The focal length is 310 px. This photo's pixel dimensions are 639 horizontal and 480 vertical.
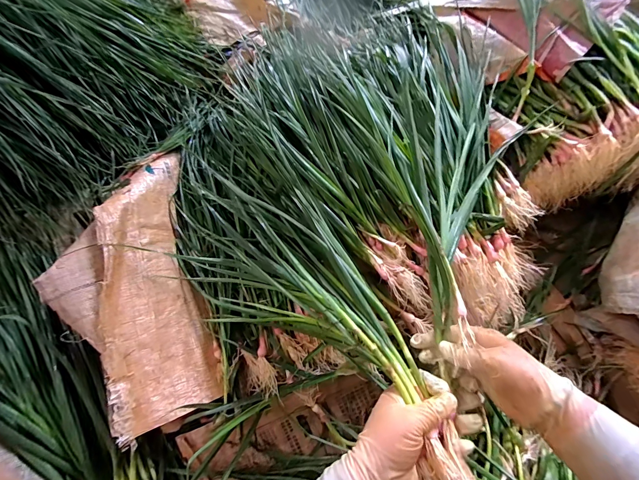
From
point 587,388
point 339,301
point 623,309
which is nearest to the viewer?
point 339,301

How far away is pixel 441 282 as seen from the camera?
1.172 feet

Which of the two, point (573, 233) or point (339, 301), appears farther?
point (573, 233)

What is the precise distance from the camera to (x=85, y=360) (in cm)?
49.8

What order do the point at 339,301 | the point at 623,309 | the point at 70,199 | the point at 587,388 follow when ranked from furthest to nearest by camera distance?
the point at 70,199 > the point at 587,388 > the point at 623,309 > the point at 339,301

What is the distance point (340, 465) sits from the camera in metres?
0.276

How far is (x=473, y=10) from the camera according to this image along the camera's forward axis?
24.33 inches

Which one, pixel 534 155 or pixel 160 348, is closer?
pixel 160 348

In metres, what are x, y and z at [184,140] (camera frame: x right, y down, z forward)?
(-0.299, -0.220, 0.678)

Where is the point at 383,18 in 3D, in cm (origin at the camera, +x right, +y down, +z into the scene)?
(14.0, -48.5, 67.2)

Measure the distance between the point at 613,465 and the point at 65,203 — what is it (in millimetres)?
816

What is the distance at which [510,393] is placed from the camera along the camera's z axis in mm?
286

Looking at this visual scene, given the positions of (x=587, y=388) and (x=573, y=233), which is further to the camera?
(x=573, y=233)

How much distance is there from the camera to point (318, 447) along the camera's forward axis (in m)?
0.498

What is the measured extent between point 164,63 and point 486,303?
81.9 cm

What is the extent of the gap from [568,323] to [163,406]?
68.2 centimetres

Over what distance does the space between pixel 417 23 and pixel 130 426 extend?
0.859 meters

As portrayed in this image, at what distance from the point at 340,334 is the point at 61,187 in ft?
1.902

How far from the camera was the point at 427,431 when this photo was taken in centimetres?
27.8

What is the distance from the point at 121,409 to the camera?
42.8cm

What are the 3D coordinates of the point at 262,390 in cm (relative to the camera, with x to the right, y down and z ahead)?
(-8.4, 22.3, 45.6)

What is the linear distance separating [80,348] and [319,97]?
0.570m

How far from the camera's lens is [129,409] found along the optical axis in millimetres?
433
